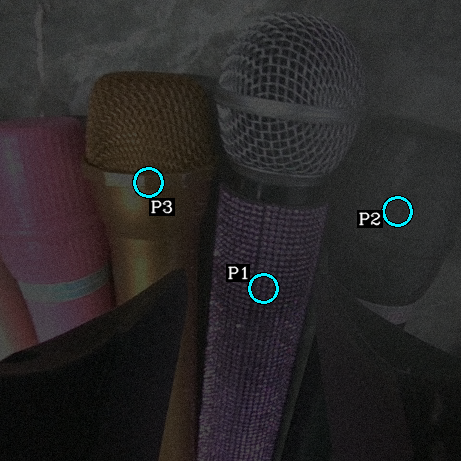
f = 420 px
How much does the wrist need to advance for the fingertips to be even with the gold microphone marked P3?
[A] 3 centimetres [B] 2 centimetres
[B]
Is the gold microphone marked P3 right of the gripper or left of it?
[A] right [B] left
[B]
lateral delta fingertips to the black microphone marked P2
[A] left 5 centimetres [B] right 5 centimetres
[B]
